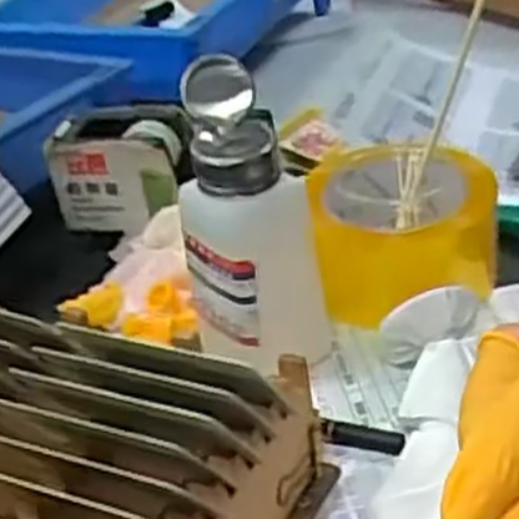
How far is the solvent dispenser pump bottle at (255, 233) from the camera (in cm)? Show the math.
Edge pixels: (213, 53), (271, 375)
Actual size ≈ 15.4 cm
Size in pixels = √((271 − 213)² + (375 − 53)²) = 327 px
Focal length ≈ 990 px
Depth = focal length × actual size ÷ size in pixels = 990 × 15.4 ÷ 327 = 46.6 cm
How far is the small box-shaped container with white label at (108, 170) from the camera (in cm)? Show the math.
Edge pixels: (47, 169), (190, 169)
Actual size ≈ 8.5 cm
Size in pixels = 190 − 47 = 143 px
Depth = focal length × actual size ÷ size in pixels = 990 × 8.5 ÷ 143 = 58.8 cm
